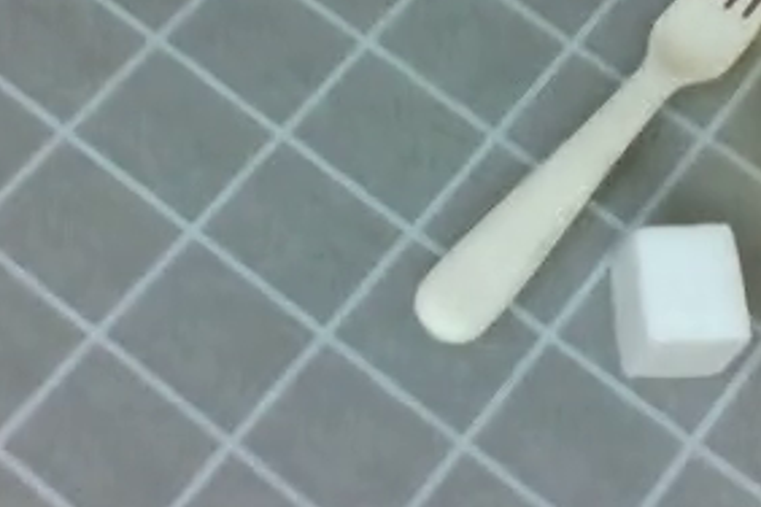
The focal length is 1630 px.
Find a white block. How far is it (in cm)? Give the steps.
Pixel: (681, 314)
Edges: (613, 304), (745, 299)
Span in the image = sqrt((745 - 613)**2 + (304 - 299)**2) = 132 px
True span ~ 3.6 cm
Distance = focal length * true span / span in the image = 1630 * 3.6 / 132 = 44.5 cm
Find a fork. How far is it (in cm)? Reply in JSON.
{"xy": [716, 17], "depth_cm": 48.6}
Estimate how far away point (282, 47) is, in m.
0.478
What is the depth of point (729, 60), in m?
0.481
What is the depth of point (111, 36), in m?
0.475
